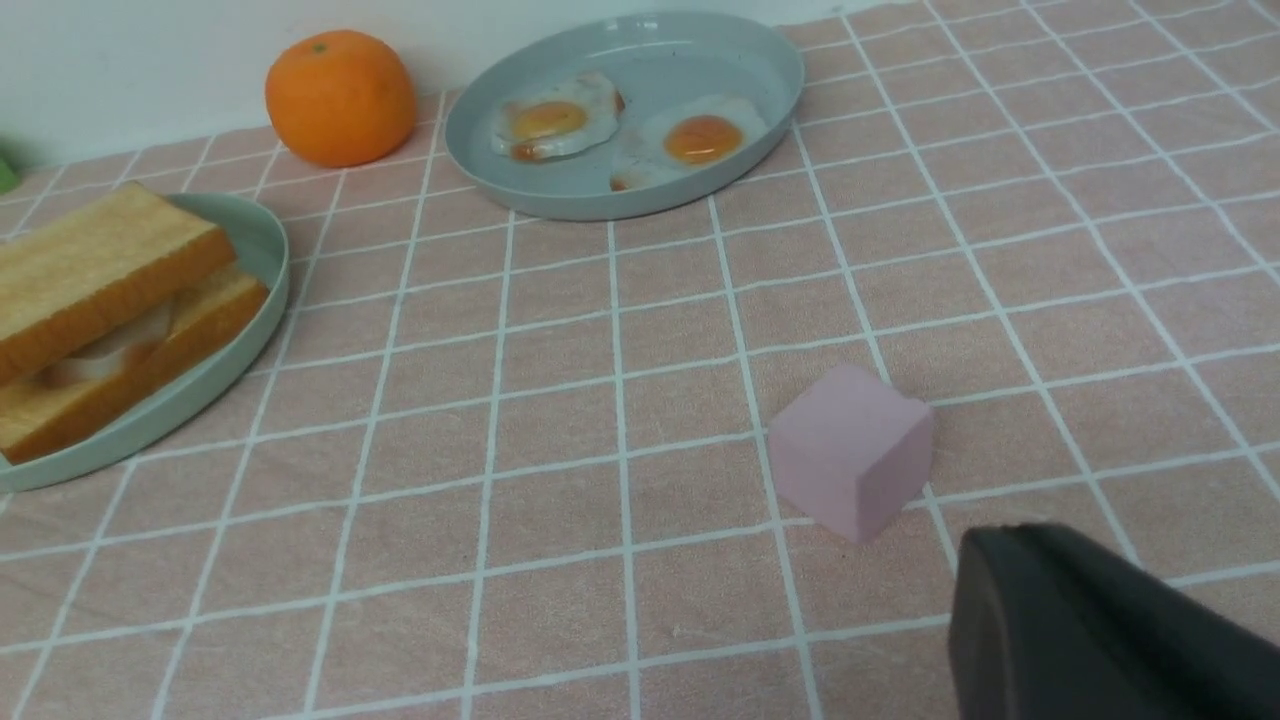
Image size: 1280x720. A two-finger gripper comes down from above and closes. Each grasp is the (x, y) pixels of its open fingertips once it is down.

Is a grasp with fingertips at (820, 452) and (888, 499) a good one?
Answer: No

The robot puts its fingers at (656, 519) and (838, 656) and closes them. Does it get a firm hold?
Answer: No

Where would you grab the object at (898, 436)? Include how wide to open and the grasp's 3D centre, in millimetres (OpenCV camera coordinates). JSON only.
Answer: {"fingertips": [[757, 433], [944, 537]], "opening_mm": 69, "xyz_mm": [57, 32, 280]}

